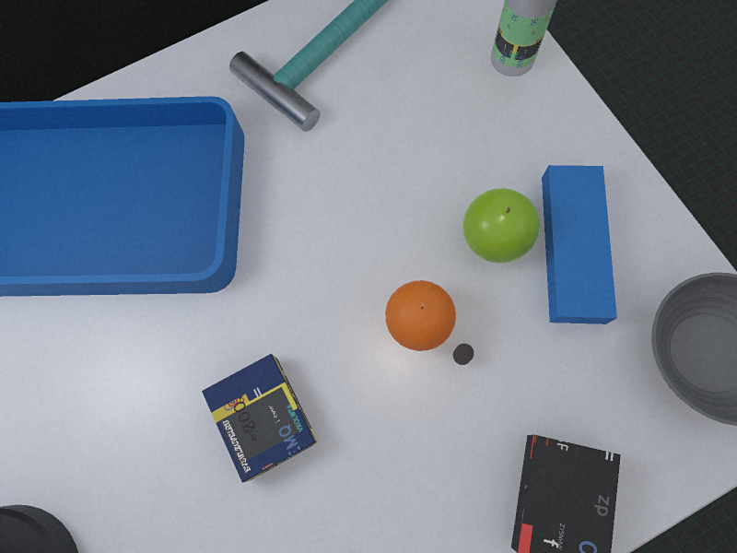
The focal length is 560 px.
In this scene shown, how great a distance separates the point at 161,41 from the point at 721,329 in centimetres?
85.1

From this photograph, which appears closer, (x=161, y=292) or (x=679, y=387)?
(x=679, y=387)

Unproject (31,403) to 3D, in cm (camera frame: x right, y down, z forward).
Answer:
(-31.5, 11.9, 52.0)

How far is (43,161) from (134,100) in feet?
0.412

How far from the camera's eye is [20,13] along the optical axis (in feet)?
2.375

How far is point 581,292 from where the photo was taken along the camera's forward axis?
501mm

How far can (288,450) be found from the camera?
470 millimetres

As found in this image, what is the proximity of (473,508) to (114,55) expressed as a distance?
811 millimetres

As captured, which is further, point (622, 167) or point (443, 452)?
point (622, 167)

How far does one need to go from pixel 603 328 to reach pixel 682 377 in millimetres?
77

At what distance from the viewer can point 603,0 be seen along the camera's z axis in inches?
67.94

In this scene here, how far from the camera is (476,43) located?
24.12 inches

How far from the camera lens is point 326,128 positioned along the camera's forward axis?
0.590m

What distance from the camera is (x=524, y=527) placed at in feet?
1.462

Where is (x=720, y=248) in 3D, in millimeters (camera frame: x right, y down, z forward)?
(940, -75, 1482)

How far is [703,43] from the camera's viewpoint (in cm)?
166.6

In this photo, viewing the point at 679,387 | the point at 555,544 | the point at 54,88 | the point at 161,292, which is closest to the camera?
the point at 555,544

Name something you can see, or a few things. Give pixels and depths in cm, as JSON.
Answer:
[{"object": "block", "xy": [578, 245], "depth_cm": 51.3}, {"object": "box", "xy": [259, 417], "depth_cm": 47.9}, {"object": "hammer", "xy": [302, 64], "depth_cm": 58.7}, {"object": "cap", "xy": [463, 354], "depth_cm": 49.8}]
